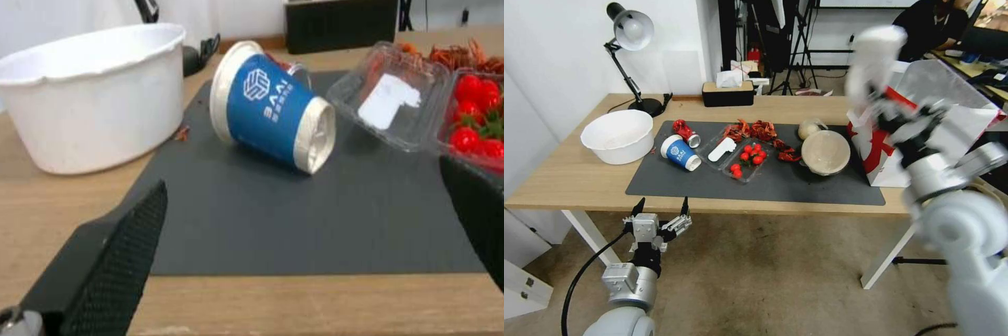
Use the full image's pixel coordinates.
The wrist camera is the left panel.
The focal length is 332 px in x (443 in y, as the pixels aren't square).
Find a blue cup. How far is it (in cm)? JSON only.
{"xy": [273, 105], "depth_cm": 31.9}
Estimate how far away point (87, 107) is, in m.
0.337
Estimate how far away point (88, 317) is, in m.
0.073
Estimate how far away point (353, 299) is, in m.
0.214
